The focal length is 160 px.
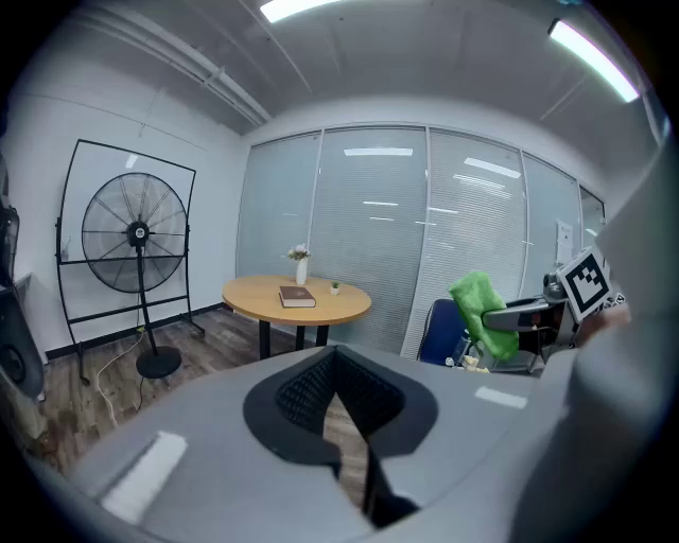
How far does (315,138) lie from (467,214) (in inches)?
70.02

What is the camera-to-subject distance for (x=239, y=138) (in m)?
1.759

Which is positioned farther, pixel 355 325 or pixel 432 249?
pixel 355 325

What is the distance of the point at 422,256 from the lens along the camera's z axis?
4.320ft

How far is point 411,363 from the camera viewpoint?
7.7 cm

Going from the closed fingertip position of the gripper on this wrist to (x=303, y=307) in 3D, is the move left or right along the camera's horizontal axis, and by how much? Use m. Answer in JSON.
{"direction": "left", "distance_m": 0.172}

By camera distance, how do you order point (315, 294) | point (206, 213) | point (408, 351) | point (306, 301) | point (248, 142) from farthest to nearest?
point (248, 142) > point (206, 213) > point (408, 351) > point (315, 294) > point (306, 301)

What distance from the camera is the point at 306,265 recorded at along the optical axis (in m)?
1.190

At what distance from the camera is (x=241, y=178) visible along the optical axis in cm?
183.0

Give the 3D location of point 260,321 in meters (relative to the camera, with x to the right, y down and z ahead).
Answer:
(-0.512, 0.348, 0.978)

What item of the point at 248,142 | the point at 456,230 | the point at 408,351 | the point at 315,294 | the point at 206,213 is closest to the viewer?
the point at 315,294

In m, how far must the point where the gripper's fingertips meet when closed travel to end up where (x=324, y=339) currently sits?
0.963

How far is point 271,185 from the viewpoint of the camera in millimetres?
1724

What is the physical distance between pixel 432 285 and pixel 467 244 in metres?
0.495

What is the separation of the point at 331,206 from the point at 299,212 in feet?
1.173

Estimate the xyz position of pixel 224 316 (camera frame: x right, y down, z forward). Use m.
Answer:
(-1.487, 0.620, 1.810)

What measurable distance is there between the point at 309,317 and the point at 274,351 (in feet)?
3.556

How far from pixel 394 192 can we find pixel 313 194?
807mm

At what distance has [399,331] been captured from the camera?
1.423 meters

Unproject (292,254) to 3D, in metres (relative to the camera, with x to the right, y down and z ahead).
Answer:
(-0.336, -0.117, 1.164)

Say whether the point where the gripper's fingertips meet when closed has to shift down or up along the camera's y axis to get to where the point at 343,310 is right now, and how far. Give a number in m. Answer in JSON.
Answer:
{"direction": "down", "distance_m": 0.153}

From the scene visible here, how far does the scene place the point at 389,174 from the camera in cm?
135.0

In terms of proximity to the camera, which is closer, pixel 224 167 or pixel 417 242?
pixel 417 242

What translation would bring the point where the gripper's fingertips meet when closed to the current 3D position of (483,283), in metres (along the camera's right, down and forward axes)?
(0.222, -0.031, 0.091)

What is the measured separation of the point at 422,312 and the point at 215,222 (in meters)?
2.549

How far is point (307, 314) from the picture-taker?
0.687 m

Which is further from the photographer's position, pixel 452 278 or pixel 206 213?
pixel 206 213
